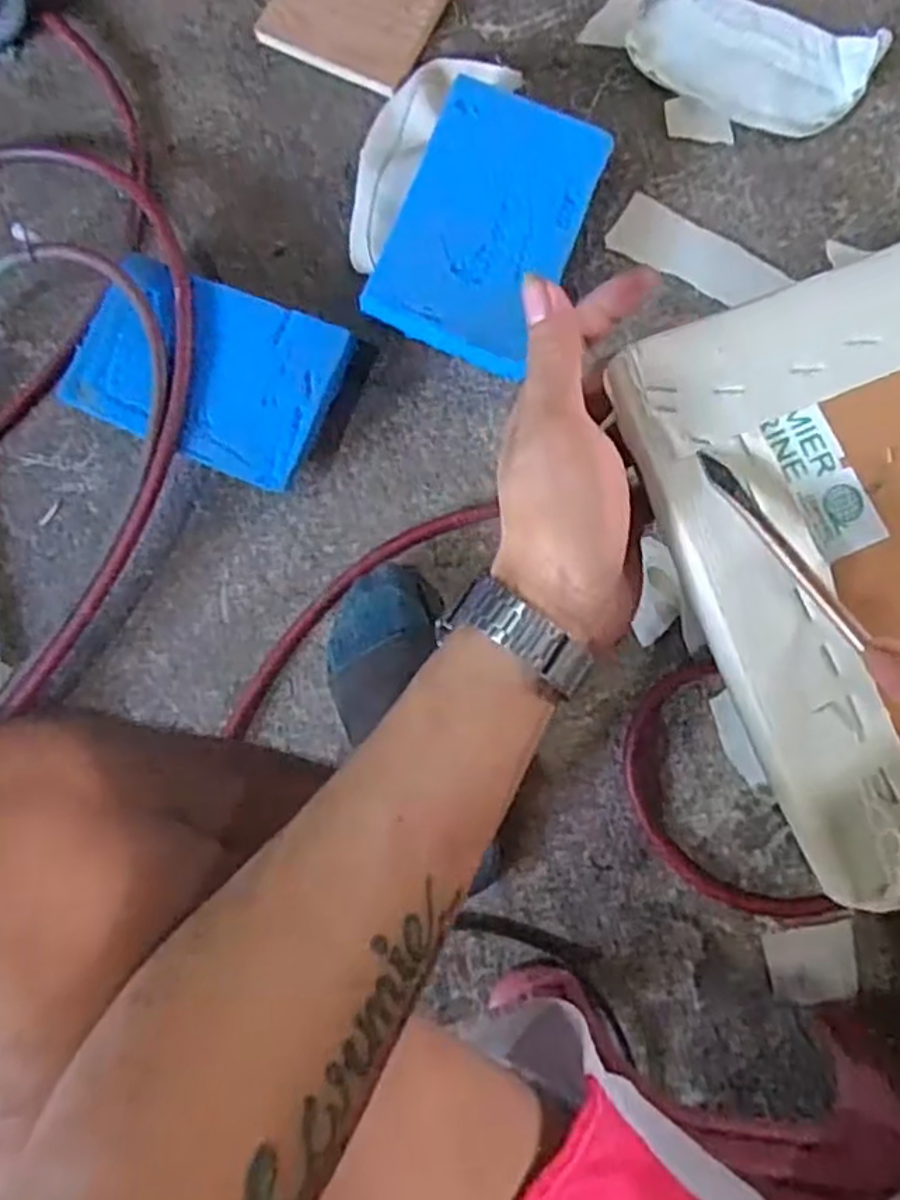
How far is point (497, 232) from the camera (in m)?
0.663
